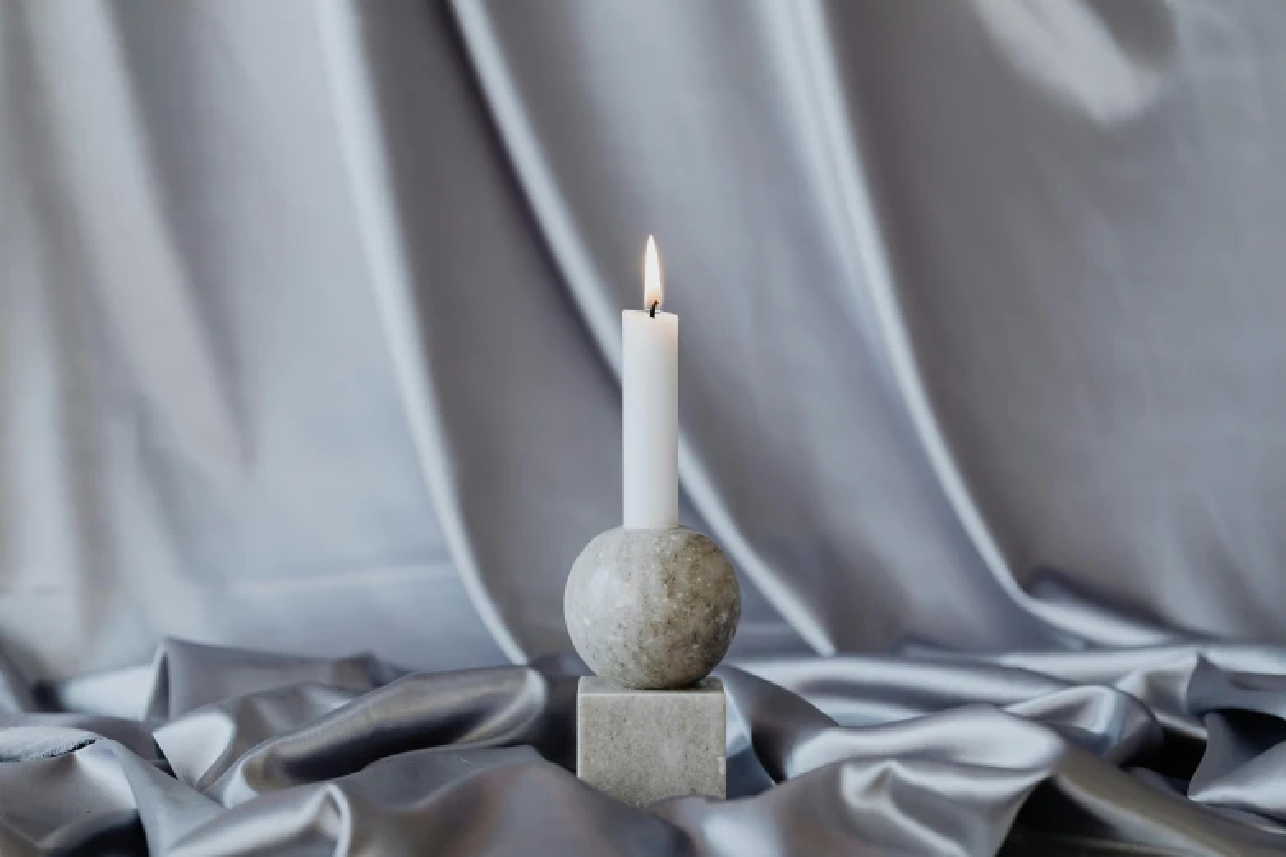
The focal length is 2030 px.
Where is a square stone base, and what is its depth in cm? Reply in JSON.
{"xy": [651, 741], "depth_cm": 79.9}
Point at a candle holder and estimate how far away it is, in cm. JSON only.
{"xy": [652, 662], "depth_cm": 79.3}
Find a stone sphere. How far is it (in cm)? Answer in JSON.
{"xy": [652, 606], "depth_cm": 78.7}
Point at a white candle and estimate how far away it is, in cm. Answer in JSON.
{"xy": [651, 406], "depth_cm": 81.6}
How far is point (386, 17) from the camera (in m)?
1.066
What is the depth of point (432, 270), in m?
1.077
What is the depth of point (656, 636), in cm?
78.8
